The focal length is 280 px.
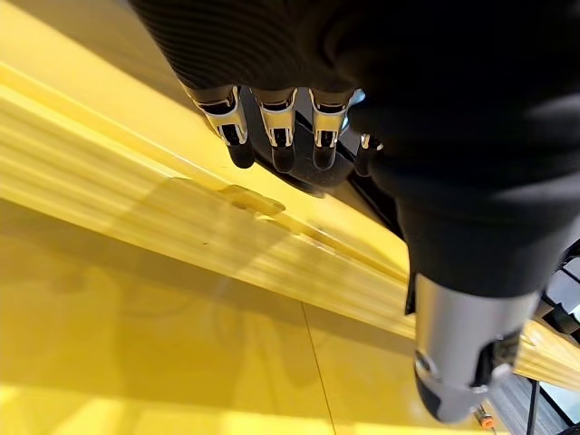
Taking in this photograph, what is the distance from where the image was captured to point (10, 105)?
0.094m

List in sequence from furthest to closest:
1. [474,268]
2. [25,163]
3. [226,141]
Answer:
[226,141] → [25,163] → [474,268]

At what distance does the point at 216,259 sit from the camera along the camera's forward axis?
145mm

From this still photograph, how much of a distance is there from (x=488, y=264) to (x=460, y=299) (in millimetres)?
11

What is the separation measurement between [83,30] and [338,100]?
230 millimetres

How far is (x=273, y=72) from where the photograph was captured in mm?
78

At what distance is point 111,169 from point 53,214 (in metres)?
0.030

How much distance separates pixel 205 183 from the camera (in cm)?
13.7

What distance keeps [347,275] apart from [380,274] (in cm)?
2.7

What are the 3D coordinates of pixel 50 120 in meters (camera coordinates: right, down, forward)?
(-0.087, -0.040, 0.100)

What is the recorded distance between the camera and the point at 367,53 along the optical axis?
52 mm

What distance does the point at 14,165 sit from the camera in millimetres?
103

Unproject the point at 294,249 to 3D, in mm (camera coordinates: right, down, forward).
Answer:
(-1, 9, 157)

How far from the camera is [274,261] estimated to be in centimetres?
15.6

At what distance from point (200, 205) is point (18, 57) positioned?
0.126 m

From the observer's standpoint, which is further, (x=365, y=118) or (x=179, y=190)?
(x=179, y=190)

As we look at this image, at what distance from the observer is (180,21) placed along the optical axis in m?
0.067

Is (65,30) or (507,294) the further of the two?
(65,30)

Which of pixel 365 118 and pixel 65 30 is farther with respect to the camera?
pixel 65 30

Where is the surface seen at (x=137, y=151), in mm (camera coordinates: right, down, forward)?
(-69, -36, 124)

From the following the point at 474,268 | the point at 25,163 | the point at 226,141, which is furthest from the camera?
the point at 226,141

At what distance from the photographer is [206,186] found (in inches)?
5.19

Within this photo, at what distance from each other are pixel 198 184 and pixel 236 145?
0.135ft
